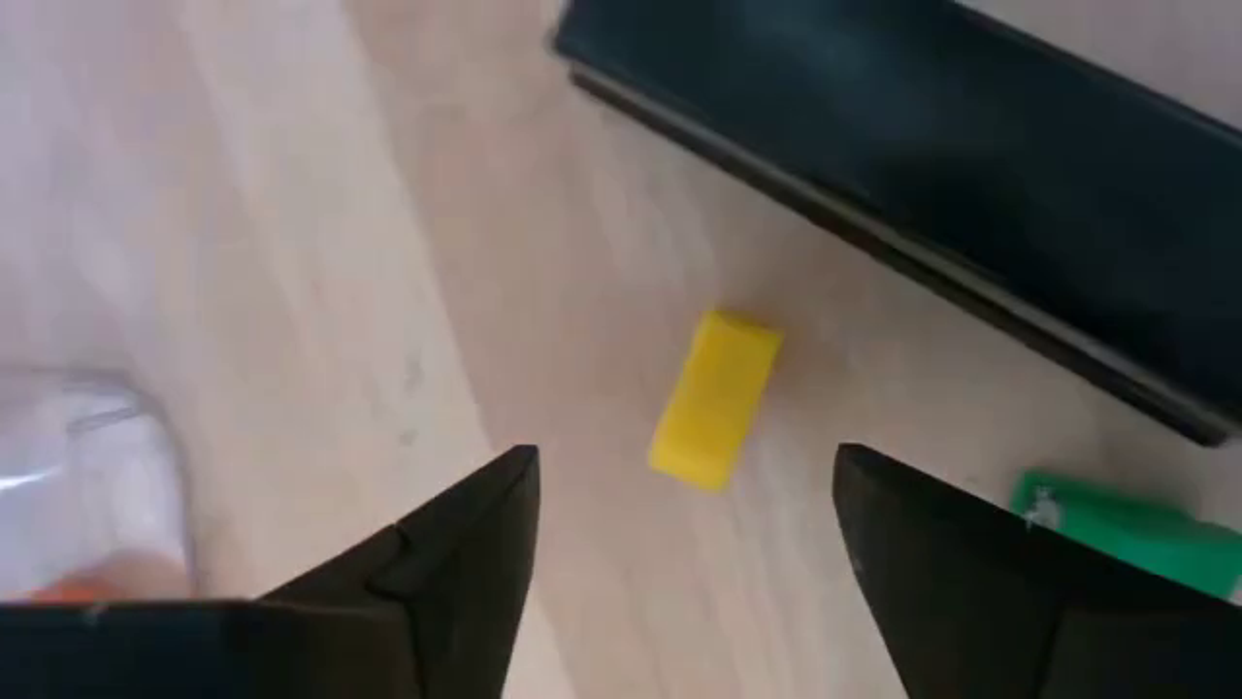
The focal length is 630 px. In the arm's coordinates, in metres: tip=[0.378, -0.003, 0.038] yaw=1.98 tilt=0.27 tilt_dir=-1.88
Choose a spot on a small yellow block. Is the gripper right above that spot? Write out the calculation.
Small yellow block: pixel (713, 404)
Spot straight below the gripper: (699, 424)
Offset right in the picture: about 0.003 m
Offset up in the picture: about 0.004 m
Picture right, in the arm's axes = (cos(yaw), sin(yaw)) = (cos(1.98), sin(1.98)) = (-0.398, 0.917)
Picture up, in the arm's axes = (-sin(yaw), cos(yaw)) = (-0.917, -0.398)
Move = offset right * picture right + offset up * picture up = 0.003 * (-0.398, 0.917) + 0.004 * (-0.917, -0.398) = (-0.005, 0.001) m
New position = tip + move = (0.378, -0.003) + (-0.005, 0.001) = (0.373, -0.002) m
Distance to move = sqrt((-0.005)^2 + 0.001^2) = 0.005 m
Lined up (within 0.02 m)? 0.005 < 0.02, so yes
